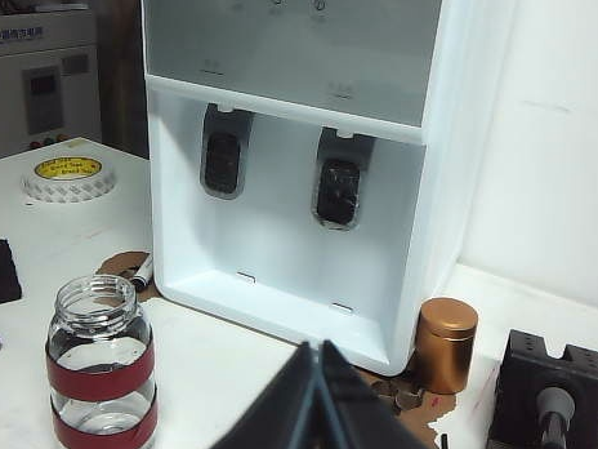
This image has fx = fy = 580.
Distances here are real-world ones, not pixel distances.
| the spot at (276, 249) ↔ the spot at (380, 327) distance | 115 millimeters. |
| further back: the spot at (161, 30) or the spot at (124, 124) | The spot at (124, 124). |
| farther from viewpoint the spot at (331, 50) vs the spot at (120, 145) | The spot at (120, 145). |
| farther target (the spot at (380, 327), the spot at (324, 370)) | The spot at (380, 327). |
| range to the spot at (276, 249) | 532 millimeters. |
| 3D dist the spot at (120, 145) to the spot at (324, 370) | 2340 millimeters. |
